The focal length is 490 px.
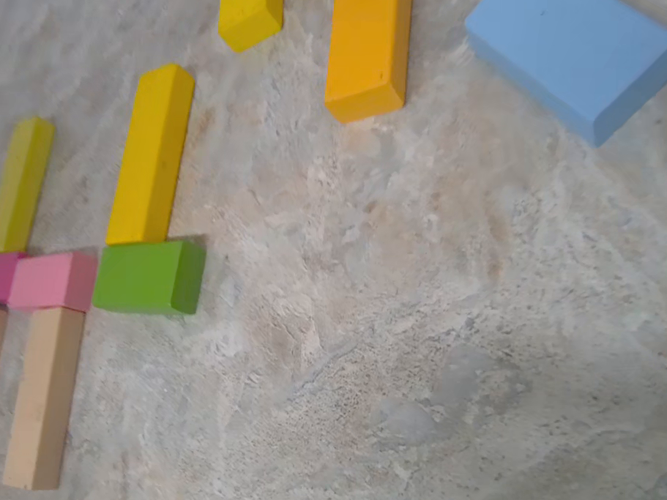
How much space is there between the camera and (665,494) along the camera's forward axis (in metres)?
0.118

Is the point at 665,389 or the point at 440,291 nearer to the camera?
the point at 665,389

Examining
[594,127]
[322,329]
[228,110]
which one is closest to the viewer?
[594,127]

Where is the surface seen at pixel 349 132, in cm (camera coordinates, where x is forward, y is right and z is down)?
(21.0, 0.7, -4.3)

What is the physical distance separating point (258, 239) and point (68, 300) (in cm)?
12.4

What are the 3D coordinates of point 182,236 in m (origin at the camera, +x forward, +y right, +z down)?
(0.251, -0.075, -0.005)

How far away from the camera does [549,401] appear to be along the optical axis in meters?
0.139

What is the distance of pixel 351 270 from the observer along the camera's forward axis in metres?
0.190

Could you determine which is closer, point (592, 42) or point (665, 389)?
point (665, 389)

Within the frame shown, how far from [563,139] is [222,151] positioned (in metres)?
0.157

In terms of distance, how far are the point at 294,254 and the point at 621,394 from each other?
0.128 metres

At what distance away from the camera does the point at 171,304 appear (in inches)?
8.62

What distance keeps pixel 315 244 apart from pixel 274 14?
0.112 meters

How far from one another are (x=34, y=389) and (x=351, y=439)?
191mm

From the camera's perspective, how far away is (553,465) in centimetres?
13.3

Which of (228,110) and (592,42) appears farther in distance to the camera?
(228,110)

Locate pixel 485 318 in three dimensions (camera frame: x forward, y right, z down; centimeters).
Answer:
(15.7, 4.9, 2.1)

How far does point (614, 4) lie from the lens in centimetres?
15.1

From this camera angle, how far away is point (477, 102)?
0.183m

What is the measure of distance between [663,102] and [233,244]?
6.62 inches

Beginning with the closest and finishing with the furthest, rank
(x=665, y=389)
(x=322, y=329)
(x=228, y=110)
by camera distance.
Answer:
(x=665, y=389) < (x=322, y=329) < (x=228, y=110)

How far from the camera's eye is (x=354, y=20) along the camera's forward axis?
207mm

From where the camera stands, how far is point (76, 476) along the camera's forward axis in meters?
0.242
